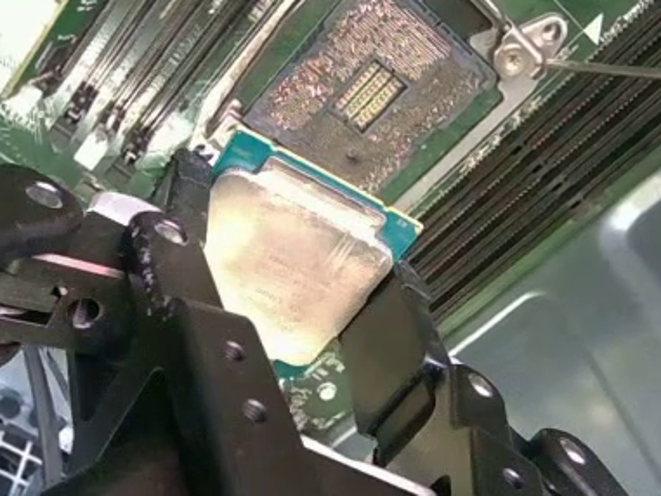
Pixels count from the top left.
[INFO] direct distance pixel 559,231–the cpu at 292,262: 134 mm
[INFO] estimated depth of the cpu at 292,262: 144 mm
[INFO] real distance pixel 87,236 to pixel 163,247: 13 mm
[INFO] pixel 163,247 camera depth: 104 mm
[INFO] camera-to-pixel 559,231 distance: 247 mm
[INFO] pixel 465,23 depth (from camera): 205 mm
[INFO] foreground pick, pixel 87,236 vs pixel 222,222: pixel 87,236
